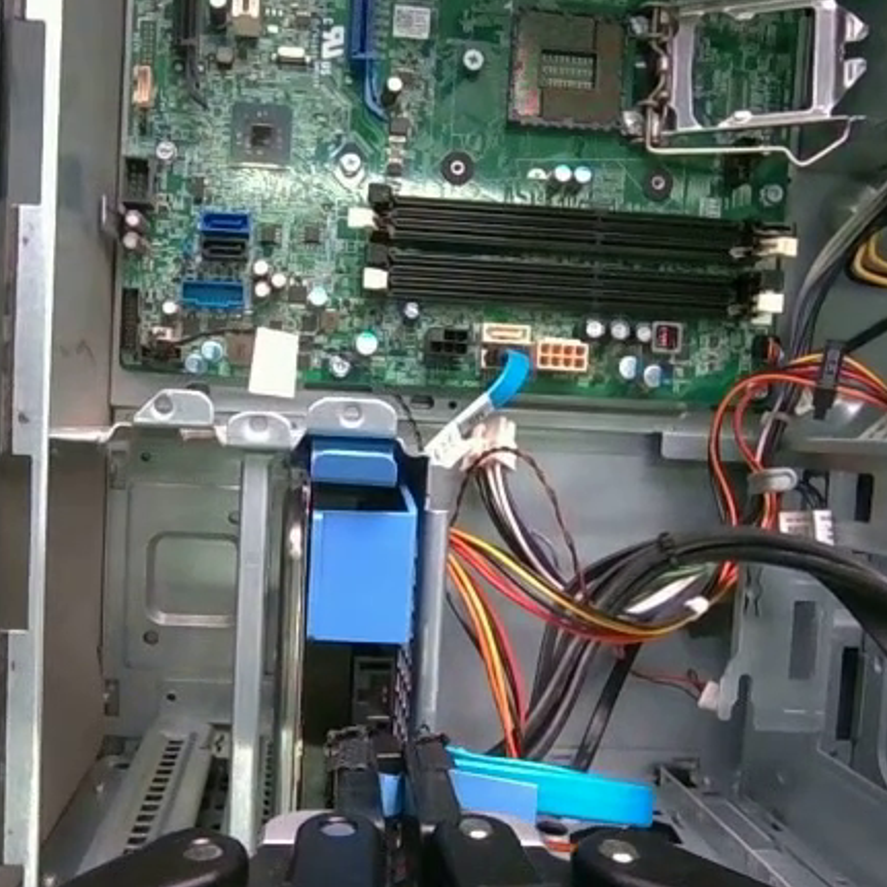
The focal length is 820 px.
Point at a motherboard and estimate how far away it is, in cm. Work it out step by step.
Location: (387, 163)
Opposite edges: (123, 161), (787, 187)
Span in the image = √((787 − 123)² + (187 − 161)²) = 665 px
Real span ≈ 24.2 cm
Distance from the camera = focal length × real span ÷ span in the image = 820 × 24.2 ÷ 665 = 29.8 cm
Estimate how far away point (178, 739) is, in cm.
29.5
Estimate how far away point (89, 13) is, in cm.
24.3
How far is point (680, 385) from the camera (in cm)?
30.4
